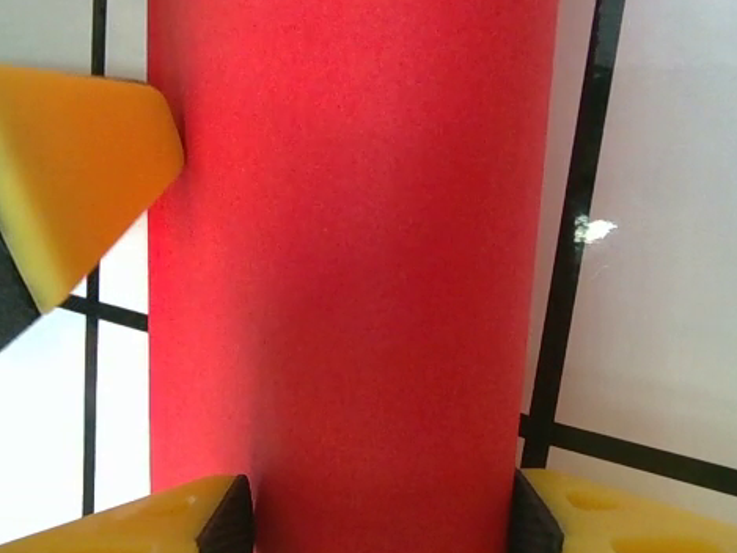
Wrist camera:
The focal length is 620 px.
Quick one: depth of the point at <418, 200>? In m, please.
Approximately 0.078 m
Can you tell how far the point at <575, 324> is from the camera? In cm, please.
Approximately 9.5 cm
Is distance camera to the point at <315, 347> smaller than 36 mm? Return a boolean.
False
